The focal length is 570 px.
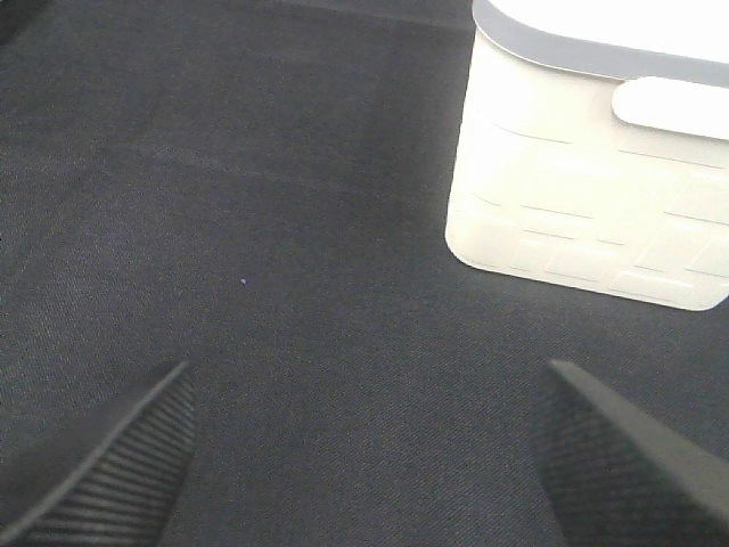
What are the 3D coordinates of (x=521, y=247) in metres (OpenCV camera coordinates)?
(0.112, -0.004, 0.407)

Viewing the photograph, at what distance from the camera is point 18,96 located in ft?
1.833

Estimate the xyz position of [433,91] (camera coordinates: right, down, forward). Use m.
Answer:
(0.072, -0.170, 0.599)

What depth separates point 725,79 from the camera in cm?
26.8

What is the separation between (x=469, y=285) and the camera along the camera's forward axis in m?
0.441

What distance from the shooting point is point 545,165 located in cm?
33.9

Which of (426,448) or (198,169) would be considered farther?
(198,169)

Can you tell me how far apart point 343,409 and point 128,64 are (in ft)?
1.453

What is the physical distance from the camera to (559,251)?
40.1 centimetres

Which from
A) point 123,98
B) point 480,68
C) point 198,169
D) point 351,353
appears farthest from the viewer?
point 123,98

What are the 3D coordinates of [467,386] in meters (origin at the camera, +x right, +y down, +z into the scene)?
(0.070, 0.090, 0.387)

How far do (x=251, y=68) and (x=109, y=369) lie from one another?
1.172ft

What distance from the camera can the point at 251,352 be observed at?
396mm

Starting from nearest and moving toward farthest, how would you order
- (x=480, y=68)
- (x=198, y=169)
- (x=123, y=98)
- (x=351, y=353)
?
(x=480, y=68) → (x=351, y=353) → (x=198, y=169) → (x=123, y=98)

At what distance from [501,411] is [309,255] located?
185mm

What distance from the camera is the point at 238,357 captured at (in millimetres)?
393

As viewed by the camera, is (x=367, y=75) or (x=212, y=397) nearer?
(x=212, y=397)

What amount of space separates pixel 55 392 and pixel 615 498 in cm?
37.2

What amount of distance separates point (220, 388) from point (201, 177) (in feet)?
0.672

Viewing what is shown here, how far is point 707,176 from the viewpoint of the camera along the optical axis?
318 millimetres

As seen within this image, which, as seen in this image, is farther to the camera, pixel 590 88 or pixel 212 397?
pixel 212 397

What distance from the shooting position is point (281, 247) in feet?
1.495

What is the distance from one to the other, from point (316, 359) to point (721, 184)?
26.8 centimetres
